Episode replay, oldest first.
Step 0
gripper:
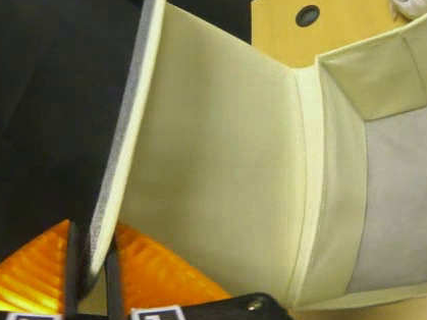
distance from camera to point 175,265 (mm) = 117
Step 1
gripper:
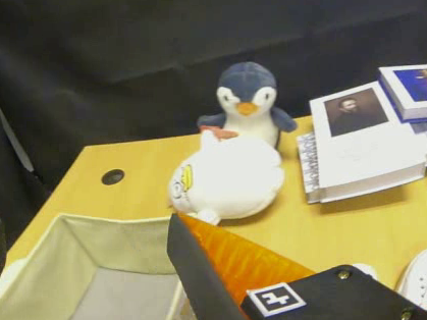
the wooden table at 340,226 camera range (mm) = 492
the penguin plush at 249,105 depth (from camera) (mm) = 556
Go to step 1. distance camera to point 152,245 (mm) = 405
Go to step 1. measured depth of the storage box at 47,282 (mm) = 372
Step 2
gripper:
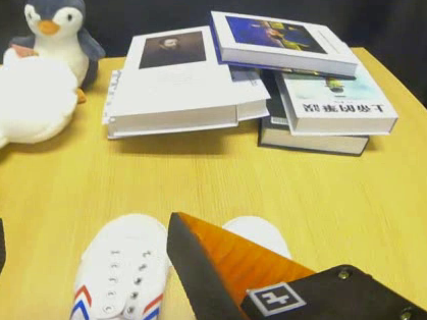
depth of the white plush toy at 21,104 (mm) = 391
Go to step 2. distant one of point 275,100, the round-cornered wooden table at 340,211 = point 275,100
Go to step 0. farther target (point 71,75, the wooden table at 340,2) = point 71,75
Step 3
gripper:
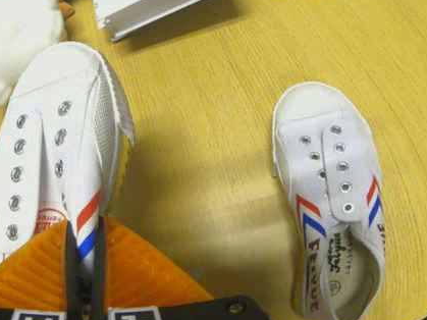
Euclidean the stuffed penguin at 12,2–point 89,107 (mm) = 311
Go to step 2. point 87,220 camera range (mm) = 378
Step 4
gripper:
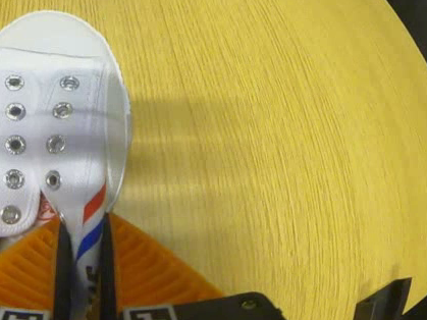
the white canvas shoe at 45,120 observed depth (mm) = 133
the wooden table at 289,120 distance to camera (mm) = 246
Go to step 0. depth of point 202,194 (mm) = 201
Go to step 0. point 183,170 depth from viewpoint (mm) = 193
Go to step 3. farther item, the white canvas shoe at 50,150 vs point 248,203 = point 248,203
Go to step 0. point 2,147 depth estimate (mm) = 543
